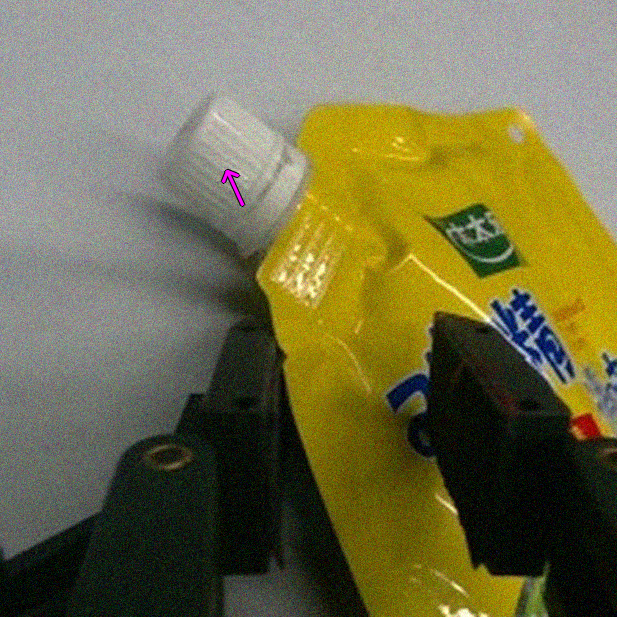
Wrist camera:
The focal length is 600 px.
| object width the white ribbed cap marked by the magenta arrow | 20mm |
